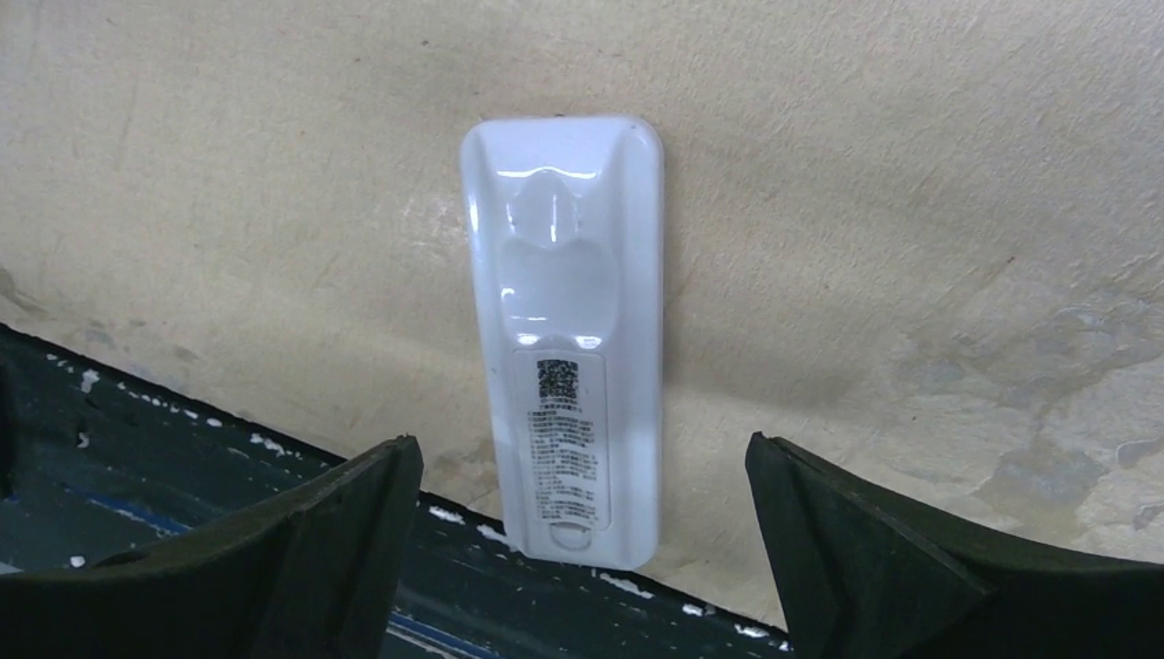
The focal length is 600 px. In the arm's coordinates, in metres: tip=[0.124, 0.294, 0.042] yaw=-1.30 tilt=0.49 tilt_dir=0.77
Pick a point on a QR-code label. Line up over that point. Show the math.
QR-code label: pixel (563, 405)
Where the gripper would land: (595, 422)
Offset right in the picture: about -0.008 m
Offset up in the picture: about 0.004 m
Picture right, in the arm's axes = (cos(yaw), sin(yaw)) = (cos(-1.30), sin(-1.30)) = (0.267, -0.964)
Picture up, in the arm's axes = (-sin(yaw), cos(yaw)) = (0.964, 0.267)
Move = offset right * picture right + offset up * picture up = -0.008 * (0.267, -0.964) + 0.004 * (0.964, 0.267) = (0.002, 0.009) m
Goal = tip + move = (0.124, 0.294) + (0.002, 0.009) = (0.126, 0.303) m
Distance to move = sqrt(0.002^2 + 0.009^2) = 0.009 m
Already lined up (within 0.02 m)? 0.009 < 0.02, so yes
